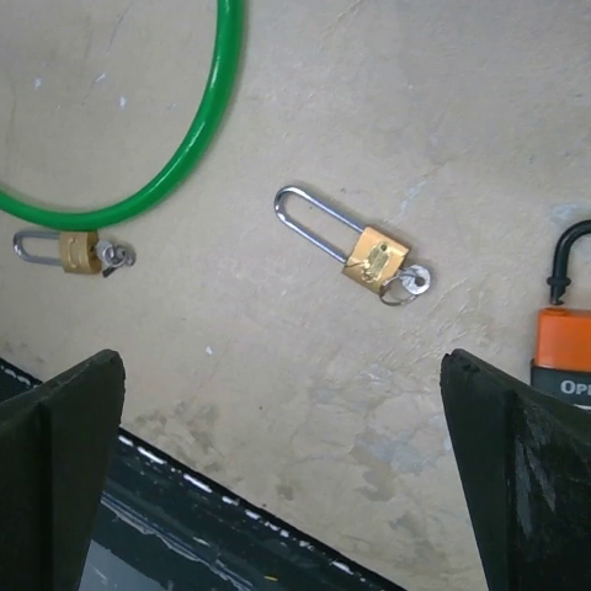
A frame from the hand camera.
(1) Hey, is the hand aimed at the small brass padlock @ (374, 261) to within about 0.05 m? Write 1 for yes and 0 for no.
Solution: 0
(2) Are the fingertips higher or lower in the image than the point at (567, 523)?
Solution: The fingertips are higher in the image.
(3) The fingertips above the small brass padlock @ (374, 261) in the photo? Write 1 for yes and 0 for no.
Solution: 0.
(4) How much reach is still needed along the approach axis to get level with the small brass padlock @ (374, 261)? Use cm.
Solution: 10.9 cm from the fingertips.
